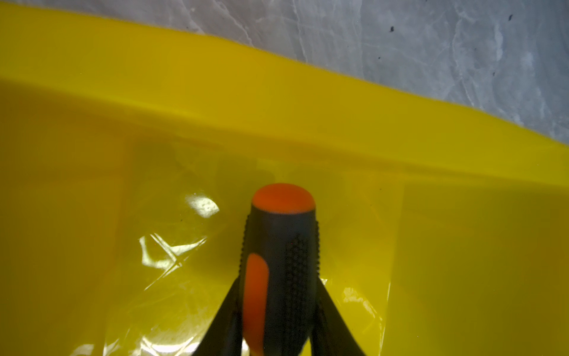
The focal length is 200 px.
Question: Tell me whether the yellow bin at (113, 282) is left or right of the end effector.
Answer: Left

